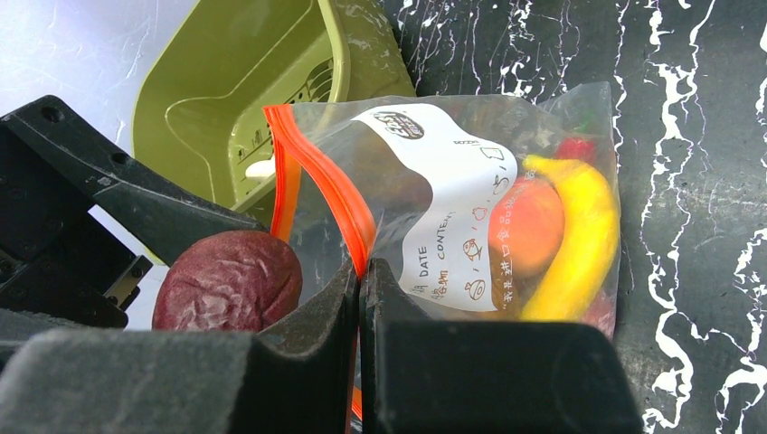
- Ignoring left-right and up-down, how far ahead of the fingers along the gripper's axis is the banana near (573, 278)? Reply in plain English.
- The fingertips would draw even with the banana near (573, 278) after a forward move of 4.7 cm.
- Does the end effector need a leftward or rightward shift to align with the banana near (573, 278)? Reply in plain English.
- Relative to the gripper, the banana near (573, 278) is on the right.
